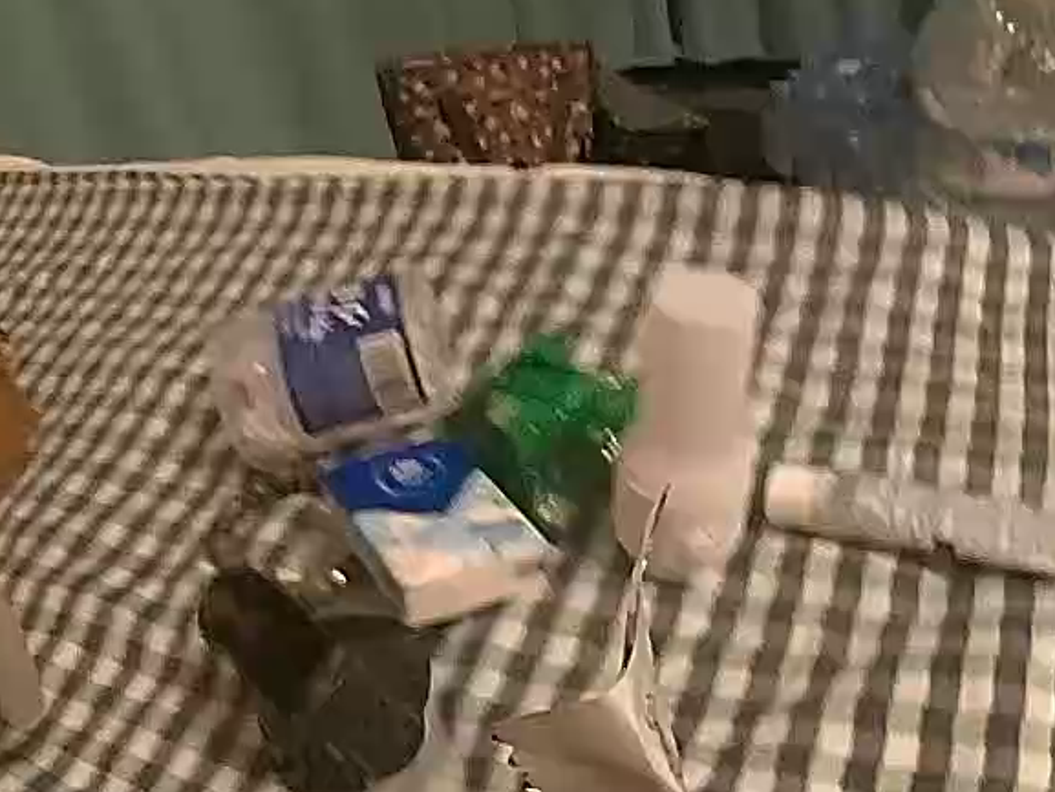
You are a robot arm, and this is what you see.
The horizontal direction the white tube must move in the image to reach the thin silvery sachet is left.
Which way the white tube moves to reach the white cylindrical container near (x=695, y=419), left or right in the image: left.
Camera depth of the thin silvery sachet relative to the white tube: closer.
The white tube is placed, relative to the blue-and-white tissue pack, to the right in this shot.
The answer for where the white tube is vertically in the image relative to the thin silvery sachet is up.
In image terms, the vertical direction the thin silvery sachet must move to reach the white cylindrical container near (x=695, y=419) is up.
